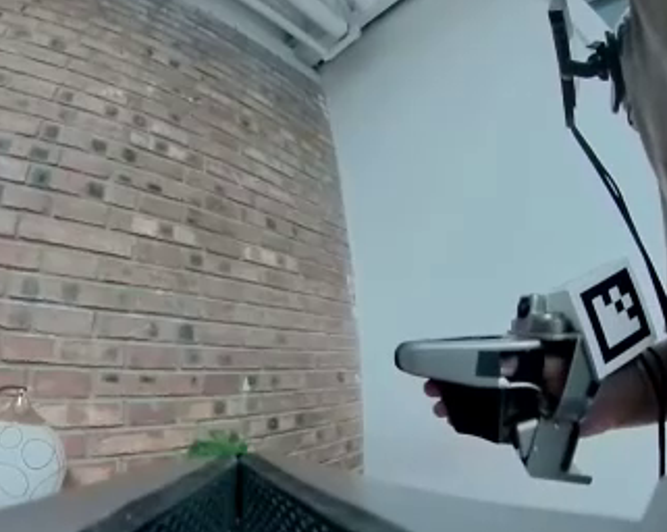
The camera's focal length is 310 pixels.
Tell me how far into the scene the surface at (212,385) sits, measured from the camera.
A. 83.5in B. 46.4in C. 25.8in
C

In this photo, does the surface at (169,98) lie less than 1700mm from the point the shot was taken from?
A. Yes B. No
A

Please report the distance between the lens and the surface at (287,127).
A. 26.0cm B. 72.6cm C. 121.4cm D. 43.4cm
C

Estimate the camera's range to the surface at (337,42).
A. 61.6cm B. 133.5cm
B

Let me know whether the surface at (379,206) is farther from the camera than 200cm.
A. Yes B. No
B

